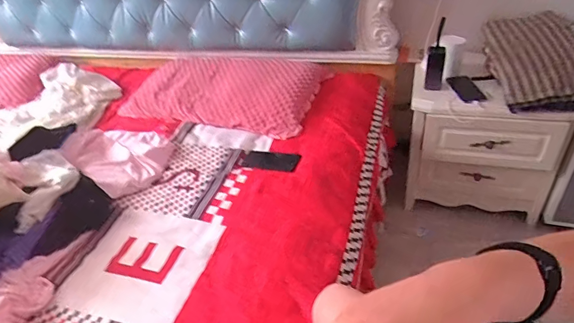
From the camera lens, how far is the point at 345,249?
0.905m

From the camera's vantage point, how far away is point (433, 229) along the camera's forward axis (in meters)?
1.448

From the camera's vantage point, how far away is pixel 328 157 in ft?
3.614

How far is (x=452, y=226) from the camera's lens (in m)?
1.453

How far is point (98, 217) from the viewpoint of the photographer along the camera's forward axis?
1051 millimetres

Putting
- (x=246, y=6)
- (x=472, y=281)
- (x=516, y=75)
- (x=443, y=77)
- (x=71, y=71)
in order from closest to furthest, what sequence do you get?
(x=472, y=281) → (x=516, y=75) → (x=443, y=77) → (x=246, y=6) → (x=71, y=71)

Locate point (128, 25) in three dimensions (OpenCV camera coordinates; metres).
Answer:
(-0.667, -0.572, 1.662)

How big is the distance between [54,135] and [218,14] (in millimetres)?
734

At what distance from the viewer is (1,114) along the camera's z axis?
4.749 feet

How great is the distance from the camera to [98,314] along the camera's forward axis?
803 mm

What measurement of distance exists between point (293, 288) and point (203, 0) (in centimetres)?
117.1

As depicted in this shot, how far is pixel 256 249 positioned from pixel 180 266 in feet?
0.568

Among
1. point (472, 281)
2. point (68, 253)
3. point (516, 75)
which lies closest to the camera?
point (472, 281)

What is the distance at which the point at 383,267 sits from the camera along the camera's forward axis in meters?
1.354

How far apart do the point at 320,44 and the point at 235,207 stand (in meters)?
0.824

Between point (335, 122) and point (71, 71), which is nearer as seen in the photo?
point (335, 122)

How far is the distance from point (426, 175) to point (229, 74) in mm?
794

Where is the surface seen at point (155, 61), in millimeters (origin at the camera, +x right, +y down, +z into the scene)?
(-578, -439, 1724)

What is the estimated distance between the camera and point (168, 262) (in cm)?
89.6

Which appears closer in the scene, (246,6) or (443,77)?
(443,77)

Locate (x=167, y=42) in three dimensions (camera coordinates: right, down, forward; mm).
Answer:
(-498, -496, 1642)

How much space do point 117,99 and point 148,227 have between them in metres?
0.782

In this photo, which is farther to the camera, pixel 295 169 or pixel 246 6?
pixel 246 6
